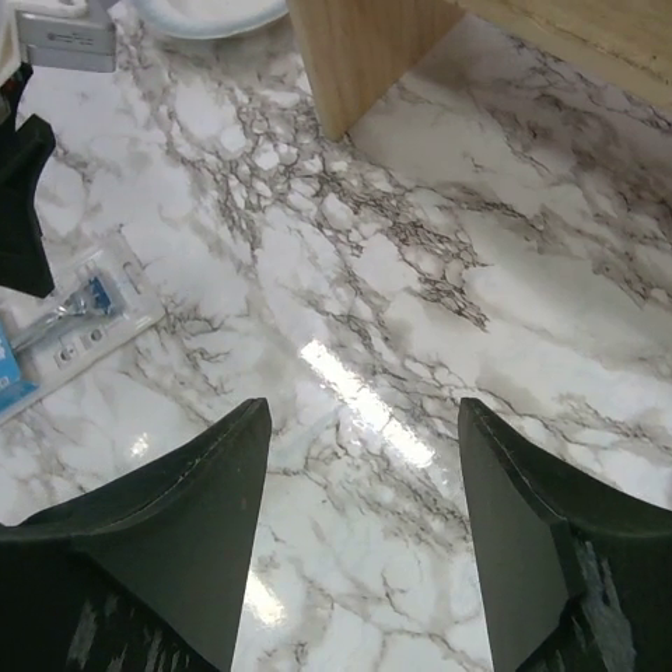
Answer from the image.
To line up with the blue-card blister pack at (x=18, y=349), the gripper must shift left.
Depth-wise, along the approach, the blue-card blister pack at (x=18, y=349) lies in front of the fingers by 207 millimeters.
